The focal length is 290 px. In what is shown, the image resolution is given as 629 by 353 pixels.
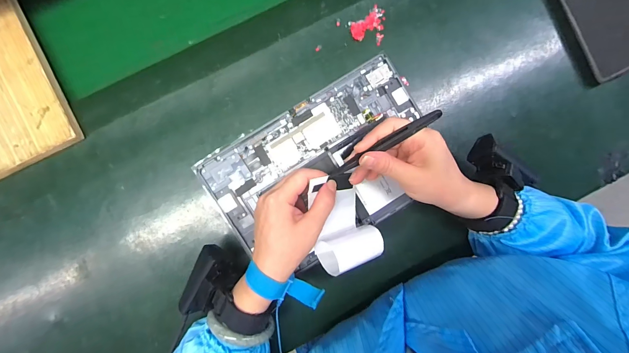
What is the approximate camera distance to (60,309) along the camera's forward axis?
35.0cm

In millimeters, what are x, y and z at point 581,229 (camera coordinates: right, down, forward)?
(267, 53, 289)

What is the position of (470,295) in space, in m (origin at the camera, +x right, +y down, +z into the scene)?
(0.138, 0.105, 0.255)

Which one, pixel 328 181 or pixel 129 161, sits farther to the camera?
pixel 129 161

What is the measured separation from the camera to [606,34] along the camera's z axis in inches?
14.70

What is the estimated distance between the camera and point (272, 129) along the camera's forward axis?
0.334 meters

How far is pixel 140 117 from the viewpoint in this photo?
346 millimetres

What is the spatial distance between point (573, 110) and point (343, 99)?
0.298 meters

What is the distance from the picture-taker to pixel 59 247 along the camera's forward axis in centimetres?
34.7

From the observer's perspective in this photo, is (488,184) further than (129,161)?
No

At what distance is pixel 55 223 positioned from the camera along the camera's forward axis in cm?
34.6

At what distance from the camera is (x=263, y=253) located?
0.270 metres

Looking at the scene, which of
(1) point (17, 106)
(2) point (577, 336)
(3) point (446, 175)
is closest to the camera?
(2) point (577, 336)

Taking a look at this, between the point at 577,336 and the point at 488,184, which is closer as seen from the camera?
the point at 577,336

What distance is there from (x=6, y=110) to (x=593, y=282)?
58.7 centimetres

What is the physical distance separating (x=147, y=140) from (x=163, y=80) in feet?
0.245

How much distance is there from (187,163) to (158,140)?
4.2cm

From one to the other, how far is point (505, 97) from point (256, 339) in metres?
0.408

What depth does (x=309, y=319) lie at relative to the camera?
365 millimetres

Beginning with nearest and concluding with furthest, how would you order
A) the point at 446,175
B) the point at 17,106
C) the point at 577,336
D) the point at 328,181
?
the point at 577,336
the point at 446,175
the point at 328,181
the point at 17,106

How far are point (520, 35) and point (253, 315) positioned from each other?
1.503 ft

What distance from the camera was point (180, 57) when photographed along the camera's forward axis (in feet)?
1.144

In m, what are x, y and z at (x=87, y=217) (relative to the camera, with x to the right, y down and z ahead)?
(-0.274, 0.049, 0.350)
